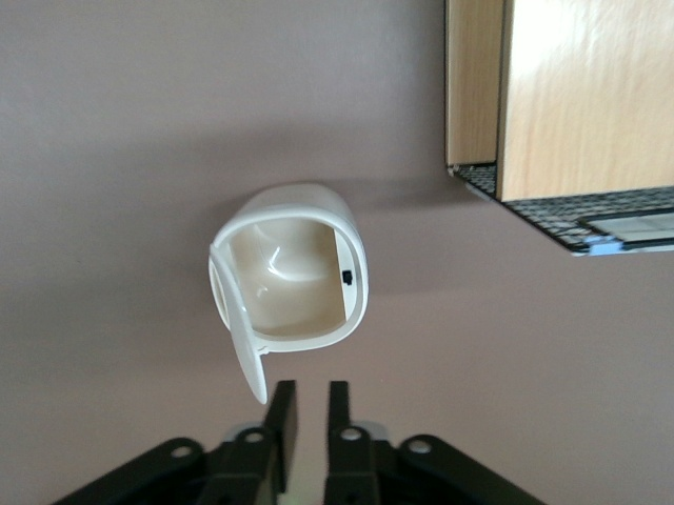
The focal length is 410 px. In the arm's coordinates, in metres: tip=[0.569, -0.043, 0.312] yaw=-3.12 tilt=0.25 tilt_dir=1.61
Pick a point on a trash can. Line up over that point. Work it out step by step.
Trash can: at (299, 211)
Where the gripper would land: (331, 195)
Gap right in the picture: about -0.023 m
Gap up in the picture: about 0.018 m, after correcting for the viewing angle (in raw pixels, the point is below the landing spot)
Picture right, in the arm's axes = (cos(yaw), sin(yaw)) = (cos(-3.12), sin(-3.12)) = (-1.000, -0.022)
Picture up, in the arm's axes = (-sin(yaw), cos(yaw)) = (0.022, -1.000)
Move = gap right * picture right + gap up * picture up = -0.023 * (-1.000, -0.022) + 0.018 * (0.022, -1.000) = (0.023, -0.017) m
Goal = tip + move = (0.569, -0.043) + (0.023, -0.017) = (0.592, -0.060) m
Distance to move = sqrt(0.023^2 + (-0.017)^2) = 0.029 m
Lined up already (within 0.02 m)? 0.029 >= 0.02, so no
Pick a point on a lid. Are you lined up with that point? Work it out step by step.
Lid: at (240, 341)
Where the gripper would land: (331, 195)
Gap right in the picture: about -0.073 m
Gap up in the picture: about -0.078 m
Picture right, in the arm's axes = (cos(yaw), sin(yaw)) = (cos(-3.12), sin(-3.12)) = (-1.000, -0.022)
Picture up, in the arm's axes = (-sin(yaw), cos(yaw)) = (0.022, -1.000)
Move = gap right * picture right + gap up * picture up = -0.073 * (-1.000, -0.022) + (-0.078) * (0.022, -1.000) = (0.071, 0.080) m
Goal = tip + move = (0.569, -0.043) + (0.071, 0.080) = (0.640, 0.037) m
Distance to move = sqrt(0.071^2 + 0.080^2) = 0.107 m
Lined up (within 0.02 m)? 0.107 >= 0.02, so no
